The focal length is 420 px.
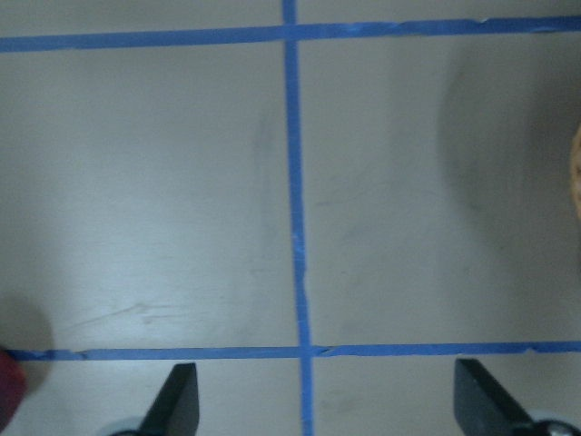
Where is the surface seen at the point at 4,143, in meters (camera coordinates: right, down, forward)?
(-0.208, -0.054, 0.304)

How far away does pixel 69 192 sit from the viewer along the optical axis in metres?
0.31

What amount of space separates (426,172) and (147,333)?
0.805 feet

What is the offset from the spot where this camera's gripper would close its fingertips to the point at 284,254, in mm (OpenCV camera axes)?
(-18, -30, 156)

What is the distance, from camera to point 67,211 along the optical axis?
313 millimetres

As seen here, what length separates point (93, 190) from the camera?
309 millimetres

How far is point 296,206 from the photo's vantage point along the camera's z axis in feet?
1.01

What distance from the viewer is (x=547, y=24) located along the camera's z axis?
0.904ft

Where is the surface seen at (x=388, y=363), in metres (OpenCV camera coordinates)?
(0.076, 0.115, 0.333)

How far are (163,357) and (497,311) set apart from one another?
0.861 ft

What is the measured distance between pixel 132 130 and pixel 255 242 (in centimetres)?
11.8

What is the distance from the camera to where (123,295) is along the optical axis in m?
0.33

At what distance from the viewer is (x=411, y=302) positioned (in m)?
0.32

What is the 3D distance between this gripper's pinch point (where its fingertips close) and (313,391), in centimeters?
19.8

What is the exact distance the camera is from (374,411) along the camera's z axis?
1.124ft

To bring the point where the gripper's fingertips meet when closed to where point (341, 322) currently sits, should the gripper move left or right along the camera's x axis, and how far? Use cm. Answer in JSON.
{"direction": "right", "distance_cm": 2.6}

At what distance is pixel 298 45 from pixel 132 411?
31.4 centimetres

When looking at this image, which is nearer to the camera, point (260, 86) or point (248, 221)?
point (260, 86)

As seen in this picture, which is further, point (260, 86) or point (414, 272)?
point (414, 272)

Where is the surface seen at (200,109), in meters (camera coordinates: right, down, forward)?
(-0.064, -0.076, 0.295)

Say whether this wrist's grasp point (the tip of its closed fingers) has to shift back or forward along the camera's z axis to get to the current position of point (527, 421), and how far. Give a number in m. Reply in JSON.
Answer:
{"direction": "back", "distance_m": 0.050}

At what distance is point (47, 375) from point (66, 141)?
0.19 metres

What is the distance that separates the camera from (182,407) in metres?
0.12

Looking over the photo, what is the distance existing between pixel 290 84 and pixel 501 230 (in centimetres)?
18.4

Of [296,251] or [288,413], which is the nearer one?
[296,251]
